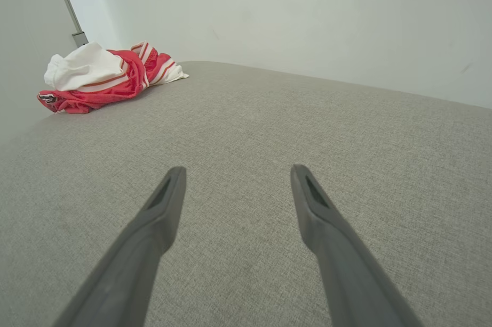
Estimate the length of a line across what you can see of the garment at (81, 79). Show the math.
Real size ~ 22.0 cm
Edges: (38, 94), (161, 53)
Size in the image = sqrt((161 - 38)**2 + (94 - 53)**2) = 130 px
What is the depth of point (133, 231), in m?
0.075
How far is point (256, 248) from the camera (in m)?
0.183
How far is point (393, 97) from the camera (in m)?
0.331
